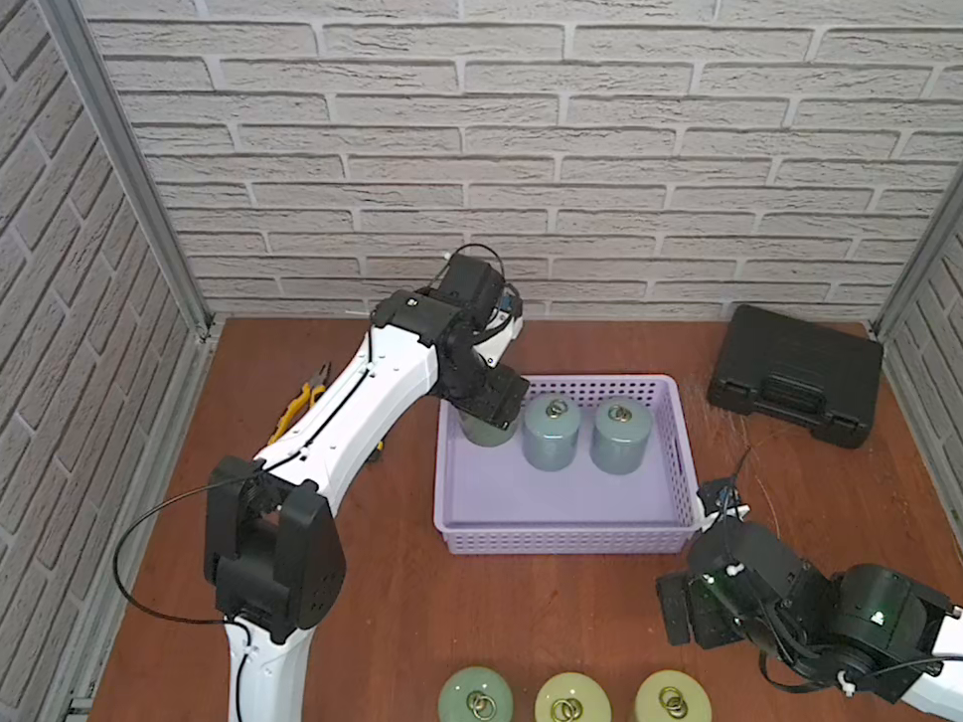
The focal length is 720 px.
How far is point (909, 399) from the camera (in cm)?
119.8
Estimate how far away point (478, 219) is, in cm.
111.5
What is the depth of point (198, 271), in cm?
118.9
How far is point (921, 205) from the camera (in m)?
1.093
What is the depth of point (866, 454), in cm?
106.6
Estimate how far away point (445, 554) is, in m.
0.949
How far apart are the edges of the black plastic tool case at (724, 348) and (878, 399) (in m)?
0.242
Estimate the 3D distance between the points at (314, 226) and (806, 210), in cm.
75.9
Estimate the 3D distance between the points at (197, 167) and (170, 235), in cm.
13.0
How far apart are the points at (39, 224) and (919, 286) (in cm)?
125.6
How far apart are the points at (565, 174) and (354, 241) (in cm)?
35.0
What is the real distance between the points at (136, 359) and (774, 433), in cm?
96.3
